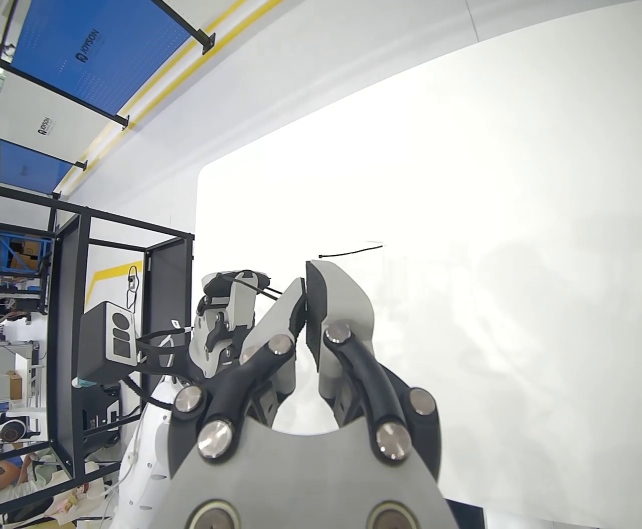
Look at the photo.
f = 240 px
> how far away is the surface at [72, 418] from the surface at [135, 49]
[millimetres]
2694
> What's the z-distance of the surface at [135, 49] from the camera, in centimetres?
186.9
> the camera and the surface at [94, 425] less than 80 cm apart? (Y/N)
N.
